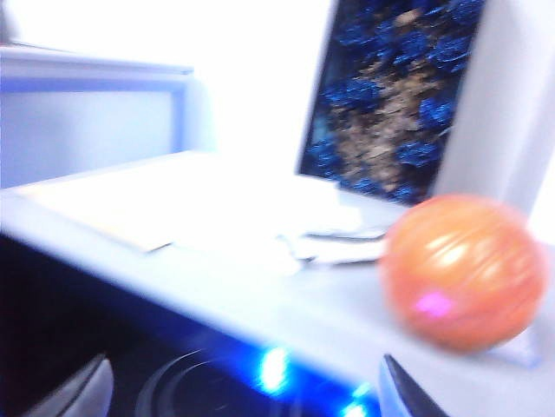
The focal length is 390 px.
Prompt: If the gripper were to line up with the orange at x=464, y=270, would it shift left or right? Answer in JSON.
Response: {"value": "right"}

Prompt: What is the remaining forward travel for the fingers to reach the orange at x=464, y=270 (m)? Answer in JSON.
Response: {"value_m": 0.073}

